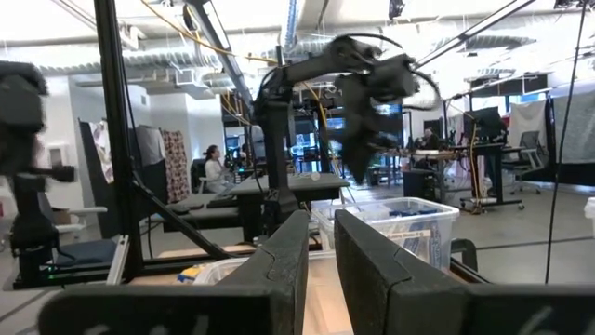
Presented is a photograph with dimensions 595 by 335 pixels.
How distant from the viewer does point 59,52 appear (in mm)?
3951

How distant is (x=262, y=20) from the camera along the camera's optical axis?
13.192ft

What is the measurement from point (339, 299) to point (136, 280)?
0.488 metres

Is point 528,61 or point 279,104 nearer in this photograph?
point 279,104

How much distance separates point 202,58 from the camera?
4.347 metres

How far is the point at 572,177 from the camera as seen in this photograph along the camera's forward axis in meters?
4.746

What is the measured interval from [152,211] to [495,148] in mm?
4417

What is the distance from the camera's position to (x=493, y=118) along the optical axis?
4029mm

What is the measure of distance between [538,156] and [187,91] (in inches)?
229.03

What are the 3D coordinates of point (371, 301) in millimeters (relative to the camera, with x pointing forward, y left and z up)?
(68, -17, -30)

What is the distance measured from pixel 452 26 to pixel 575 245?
3.299 metres

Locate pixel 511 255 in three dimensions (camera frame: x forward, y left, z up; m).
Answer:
(2.634, -1.910, -0.763)

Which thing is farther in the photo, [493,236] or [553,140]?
[553,140]

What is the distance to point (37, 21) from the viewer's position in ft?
11.739

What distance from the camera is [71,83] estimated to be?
4.361 metres

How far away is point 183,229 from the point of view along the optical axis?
743 millimetres

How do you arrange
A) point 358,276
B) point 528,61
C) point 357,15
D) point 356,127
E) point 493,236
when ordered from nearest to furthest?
point 358,276, point 356,127, point 493,236, point 357,15, point 528,61
